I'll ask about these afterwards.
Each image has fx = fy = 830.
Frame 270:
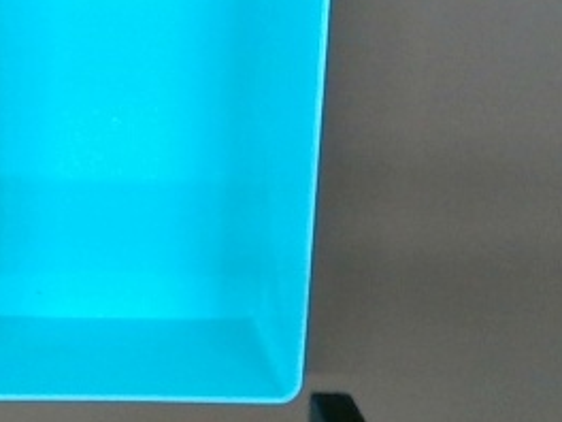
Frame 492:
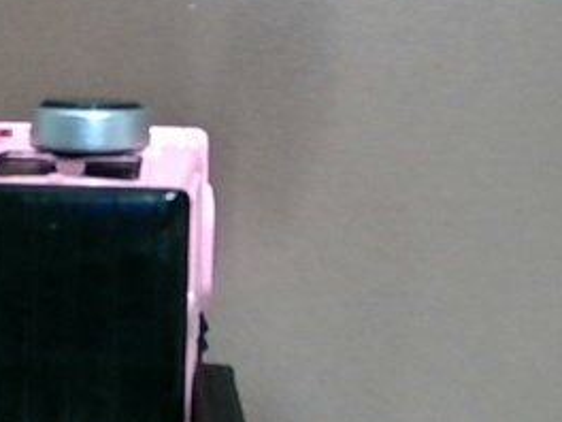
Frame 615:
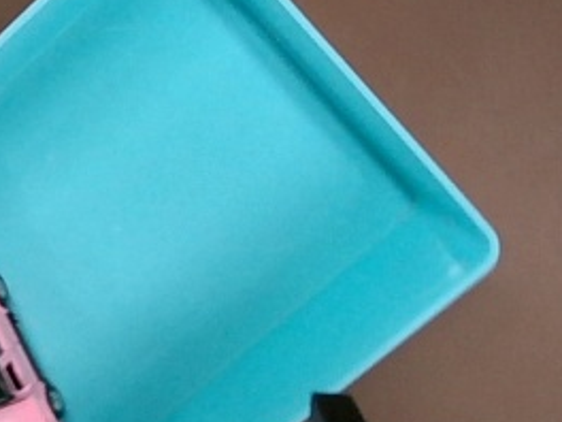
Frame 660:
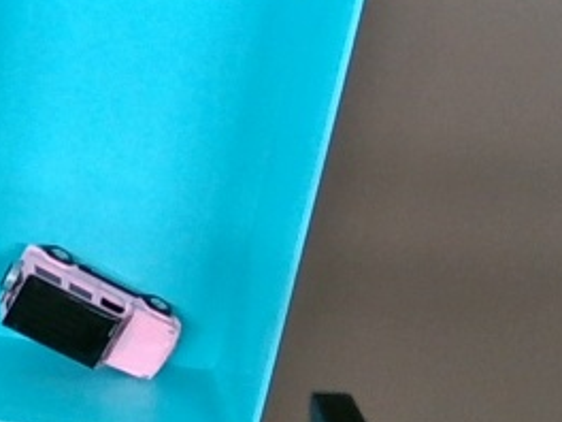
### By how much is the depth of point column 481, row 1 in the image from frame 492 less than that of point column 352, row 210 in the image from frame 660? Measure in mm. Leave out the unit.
423

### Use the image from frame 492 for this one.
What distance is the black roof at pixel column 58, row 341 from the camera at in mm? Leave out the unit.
128

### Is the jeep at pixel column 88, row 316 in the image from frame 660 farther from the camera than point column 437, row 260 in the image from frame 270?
No.

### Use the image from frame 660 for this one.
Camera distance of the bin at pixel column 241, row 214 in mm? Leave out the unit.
574

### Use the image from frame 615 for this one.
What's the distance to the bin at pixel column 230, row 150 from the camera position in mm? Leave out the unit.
477

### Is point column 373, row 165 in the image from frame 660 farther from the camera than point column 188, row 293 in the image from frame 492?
Yes.

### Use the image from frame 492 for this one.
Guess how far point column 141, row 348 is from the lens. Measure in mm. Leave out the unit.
129

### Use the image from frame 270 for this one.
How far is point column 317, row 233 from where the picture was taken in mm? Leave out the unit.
621

